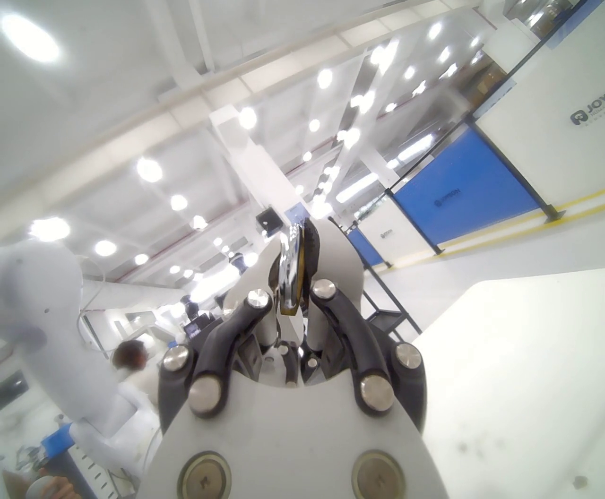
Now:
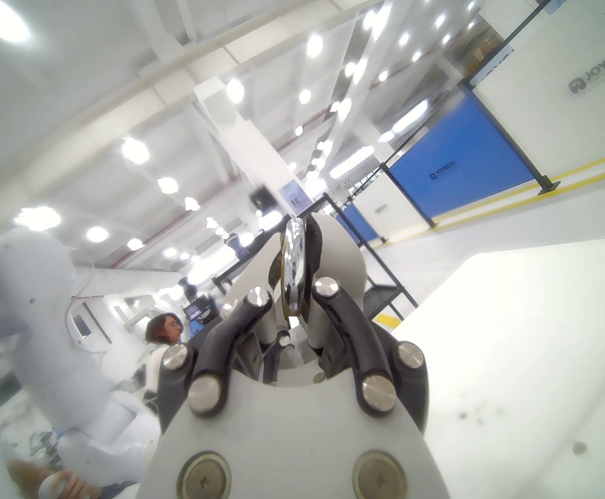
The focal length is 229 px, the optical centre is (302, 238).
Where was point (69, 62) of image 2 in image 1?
[93, 84]
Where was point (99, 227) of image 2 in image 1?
[107, 241]
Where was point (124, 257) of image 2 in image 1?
[129, 272]
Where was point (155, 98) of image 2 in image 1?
[172, 121]
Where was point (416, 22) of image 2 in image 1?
[422, 58]
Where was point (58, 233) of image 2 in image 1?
[68, 243]
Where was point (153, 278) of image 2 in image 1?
[156, 294]
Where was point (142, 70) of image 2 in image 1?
[162, 96]
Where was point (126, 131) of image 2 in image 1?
[142, 151]
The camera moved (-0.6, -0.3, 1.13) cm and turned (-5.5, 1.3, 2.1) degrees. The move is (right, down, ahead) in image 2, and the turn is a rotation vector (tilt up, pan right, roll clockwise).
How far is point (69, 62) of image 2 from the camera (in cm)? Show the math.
Same point in image 1: (93, 84)
Lens distortion: too large to triangulate
Depth by eye ≈ 222.5 cm
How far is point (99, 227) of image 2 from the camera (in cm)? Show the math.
Same point in image 1: (107, 241)
Lens distortion: too large to triangulate
Depth by eye ≈ 438.6 cm
